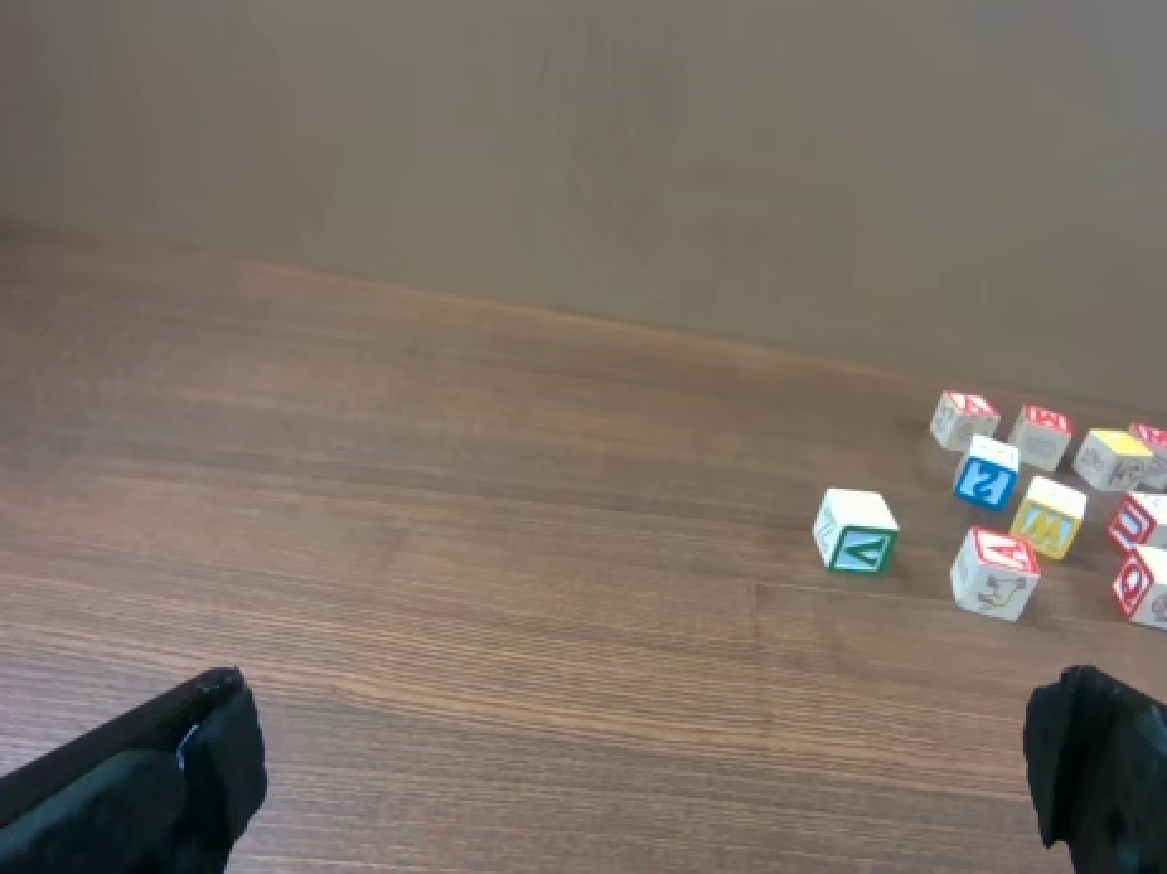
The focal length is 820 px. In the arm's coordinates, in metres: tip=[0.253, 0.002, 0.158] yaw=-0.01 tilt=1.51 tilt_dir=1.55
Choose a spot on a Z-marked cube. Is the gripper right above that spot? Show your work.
Z-marked cube: at (853, 530)
Spot straight below the gripper: below the image
Error right in the image ~ 0.122 m
Error up in the image ~ 0.250 m
Image right, in the arm's axes = (cos(yaw), sin(yaw)) = (cos(-0.01), sin(-0.01)) = (1.000, -0.010)
Image up, in the arm's axes = (-sin(yaw), cos(yaw)) = (0.010, 1.000)
Move = error right * image right + error up * image up = 0.122 * (1.000, -0.010) + 0.250 * (0.010, 1.000) = (0.124, 0.249) m
New position = tip + move = (0.253, 0.002) + (0.124, 0.249) = (0.377, 0.251) m
Length of the move = sqrt(0.124**2 + 0.249**2) = 0.278 m
Lined up (within 0.02 m)? 0.278 >= 0.02, so no
